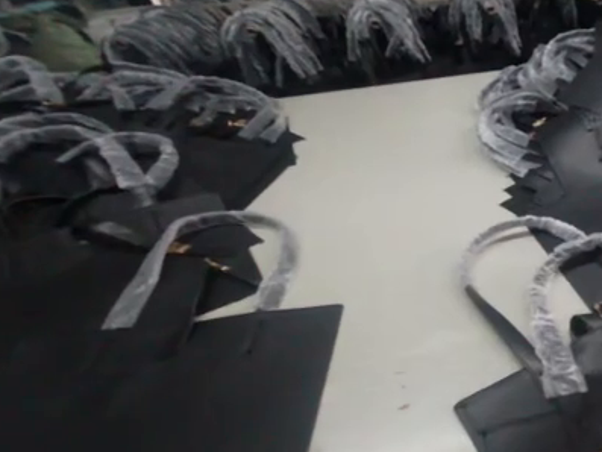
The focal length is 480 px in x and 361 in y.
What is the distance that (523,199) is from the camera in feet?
2.07

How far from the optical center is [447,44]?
58.17 inches

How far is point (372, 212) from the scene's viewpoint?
2.418 feet

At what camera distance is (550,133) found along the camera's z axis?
0.66m

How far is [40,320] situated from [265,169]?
389mm

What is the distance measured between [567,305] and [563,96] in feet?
1.51

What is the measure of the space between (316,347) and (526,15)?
1.76 m

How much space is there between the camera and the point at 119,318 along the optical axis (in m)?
0.69

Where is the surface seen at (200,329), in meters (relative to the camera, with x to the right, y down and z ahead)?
(-0.094, 0.147, 0.636)

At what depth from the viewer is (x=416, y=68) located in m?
1.34

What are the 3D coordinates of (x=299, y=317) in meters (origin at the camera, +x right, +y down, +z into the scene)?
(0.002, 0.134, 0.603)

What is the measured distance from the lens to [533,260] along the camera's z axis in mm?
528

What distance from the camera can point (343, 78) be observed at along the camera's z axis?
1.40 meters

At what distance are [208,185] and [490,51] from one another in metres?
1.04

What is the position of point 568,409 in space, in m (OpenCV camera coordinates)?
(0.207, 0.209, 0.364)

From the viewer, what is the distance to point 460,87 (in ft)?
4.14
